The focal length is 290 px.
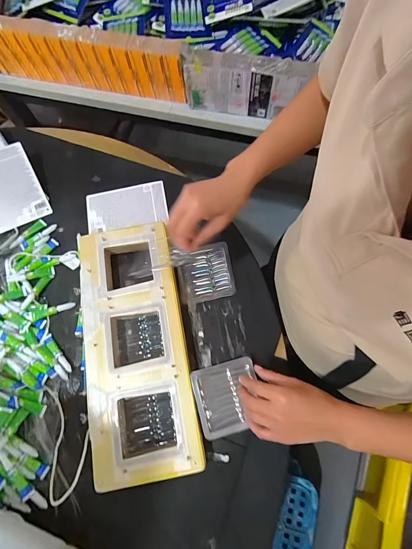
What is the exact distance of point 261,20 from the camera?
2.228ft

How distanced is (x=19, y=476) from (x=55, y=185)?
552 mm

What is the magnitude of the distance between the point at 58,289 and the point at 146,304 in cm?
18.9

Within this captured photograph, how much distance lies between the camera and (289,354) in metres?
0.521

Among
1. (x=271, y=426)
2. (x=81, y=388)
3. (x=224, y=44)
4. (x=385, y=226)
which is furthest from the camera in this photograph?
(x=224, y=44)

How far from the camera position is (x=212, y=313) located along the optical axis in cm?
54.8

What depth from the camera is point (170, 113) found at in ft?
2.303

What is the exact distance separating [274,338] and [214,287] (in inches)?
5.68

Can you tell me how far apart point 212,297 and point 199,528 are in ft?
1.176

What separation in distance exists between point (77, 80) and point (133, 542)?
943 mm

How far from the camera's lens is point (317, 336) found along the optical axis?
0.429m

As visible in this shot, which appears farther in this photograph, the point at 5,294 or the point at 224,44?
the point at 224,44

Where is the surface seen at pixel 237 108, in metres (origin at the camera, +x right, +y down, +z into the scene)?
(0.071, -0.380, 0.667)

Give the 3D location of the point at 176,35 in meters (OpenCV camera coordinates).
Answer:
(-0.073, -0.597, 0.725)

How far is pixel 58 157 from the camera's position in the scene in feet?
2.186

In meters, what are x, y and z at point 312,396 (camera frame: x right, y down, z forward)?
(0.135, 0.154, 0.368)

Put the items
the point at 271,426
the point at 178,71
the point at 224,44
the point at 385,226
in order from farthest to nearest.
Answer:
the point at 224,44
the point at 178,71
the point at 271,426
the point at 385,226

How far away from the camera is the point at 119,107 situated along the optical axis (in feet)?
2.363

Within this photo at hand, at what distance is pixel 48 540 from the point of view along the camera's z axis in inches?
15.94

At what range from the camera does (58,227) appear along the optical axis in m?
0.609

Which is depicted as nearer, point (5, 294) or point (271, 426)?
point (271, 426)

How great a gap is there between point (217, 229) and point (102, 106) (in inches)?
22.08

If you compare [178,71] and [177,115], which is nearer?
[178,71]
